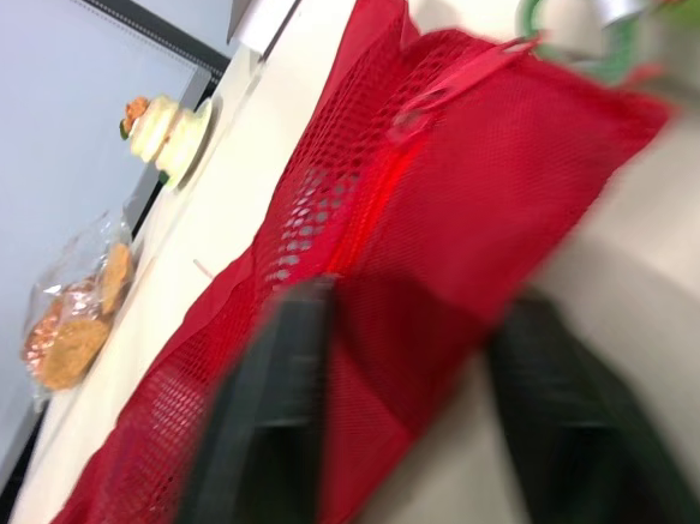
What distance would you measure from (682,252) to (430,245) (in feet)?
0.133

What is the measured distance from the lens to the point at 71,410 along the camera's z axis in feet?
1.855

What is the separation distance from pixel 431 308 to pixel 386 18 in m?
0.125

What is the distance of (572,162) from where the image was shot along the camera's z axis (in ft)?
0.241

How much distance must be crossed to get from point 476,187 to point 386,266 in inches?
0.84

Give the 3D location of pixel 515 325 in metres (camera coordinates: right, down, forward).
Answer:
(0.025, 0.009, 0.070)

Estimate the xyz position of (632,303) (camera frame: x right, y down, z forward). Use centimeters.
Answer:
(4.6, 0.7, 7.6)

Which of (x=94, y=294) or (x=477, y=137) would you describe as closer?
(x=477, y=137)

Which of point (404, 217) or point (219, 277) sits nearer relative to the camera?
point (404, 217)

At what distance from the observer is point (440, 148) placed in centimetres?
8.3

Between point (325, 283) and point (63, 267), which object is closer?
point (325, 283)

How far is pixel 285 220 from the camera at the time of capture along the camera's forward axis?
0.157 metres

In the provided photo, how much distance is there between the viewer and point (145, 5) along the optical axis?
69.2 centimetres

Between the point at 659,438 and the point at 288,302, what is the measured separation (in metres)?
0.056

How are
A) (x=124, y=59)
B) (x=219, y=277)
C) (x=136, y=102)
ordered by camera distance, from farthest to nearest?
1. (x=124, y=59)
2. (x=136, y=102)
3. (x=219, y=277)

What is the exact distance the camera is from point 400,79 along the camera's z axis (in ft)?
0.465

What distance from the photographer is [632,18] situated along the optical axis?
0.081 meters

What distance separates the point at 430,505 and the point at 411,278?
0.140 feet

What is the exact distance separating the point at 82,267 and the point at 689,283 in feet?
2.049

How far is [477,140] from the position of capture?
0.263 ft

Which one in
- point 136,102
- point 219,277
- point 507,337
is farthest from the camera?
point 136,102

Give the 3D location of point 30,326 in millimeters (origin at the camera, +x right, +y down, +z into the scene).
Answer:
(-385, 78, 563)

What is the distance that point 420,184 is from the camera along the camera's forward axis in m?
0.084
